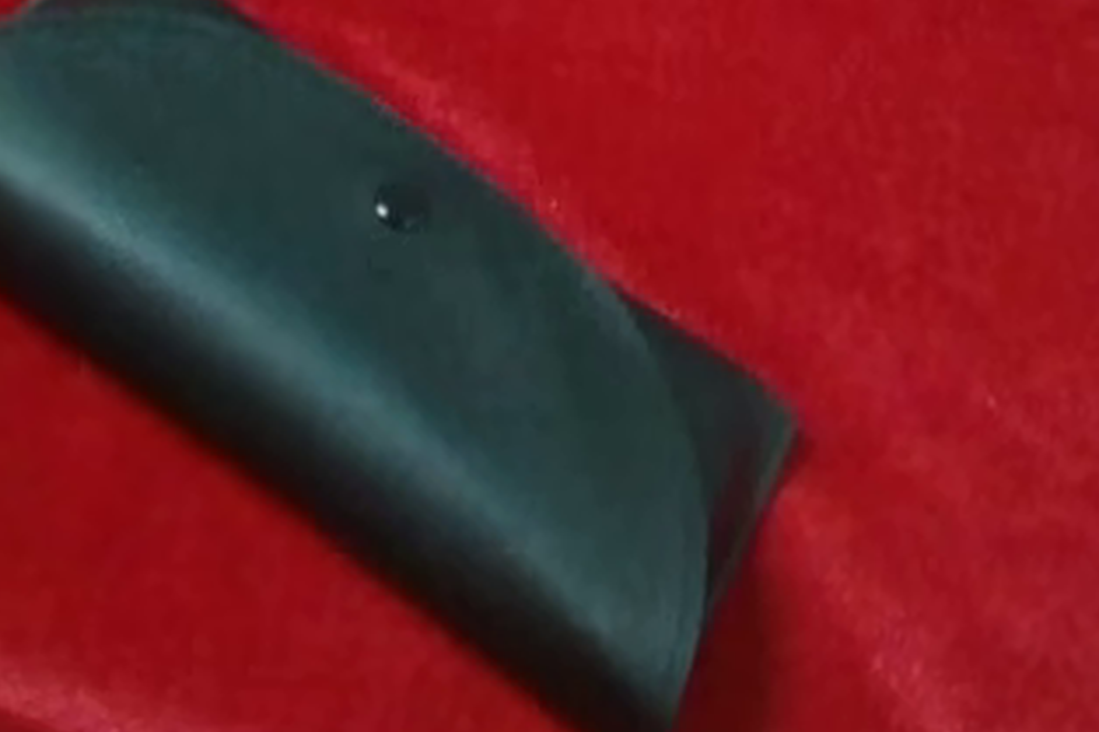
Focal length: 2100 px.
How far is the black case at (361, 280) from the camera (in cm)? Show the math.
Physical size ≈ 6.5 cm
Edges: (231, 454), (454, 157)
Size in pixels = sqrt((454 - 231)^2 + (454 - 157)^2) = 371 px
Distance = focal length * physical size / size in pixels = 2100 * 6.5 / 371 = 36.8 cm
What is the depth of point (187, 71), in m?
0.372
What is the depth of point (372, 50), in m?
0.418
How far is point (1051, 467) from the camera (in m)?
0.407
